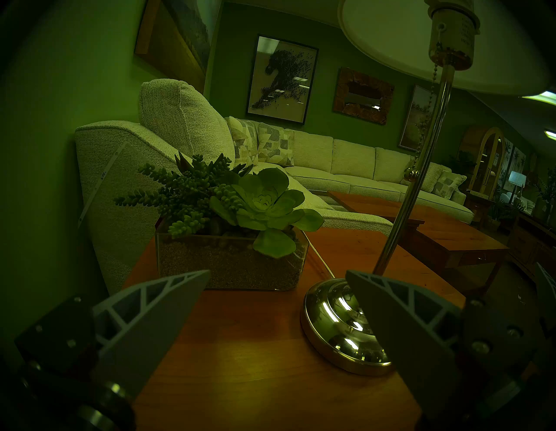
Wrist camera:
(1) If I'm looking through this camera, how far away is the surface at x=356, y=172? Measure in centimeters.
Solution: The camera is 260.6cm from the surface at x=356, y=172.
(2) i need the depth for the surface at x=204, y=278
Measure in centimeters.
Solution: The depth is 10.3cm.
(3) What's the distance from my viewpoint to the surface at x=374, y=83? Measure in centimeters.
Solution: It's about 253.4cm away.
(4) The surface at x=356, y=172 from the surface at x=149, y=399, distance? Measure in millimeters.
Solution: Roughly 2782mm in a straight line.
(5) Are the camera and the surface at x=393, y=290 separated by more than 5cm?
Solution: yes
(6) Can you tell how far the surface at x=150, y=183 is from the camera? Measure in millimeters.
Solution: 469mm, roughly.
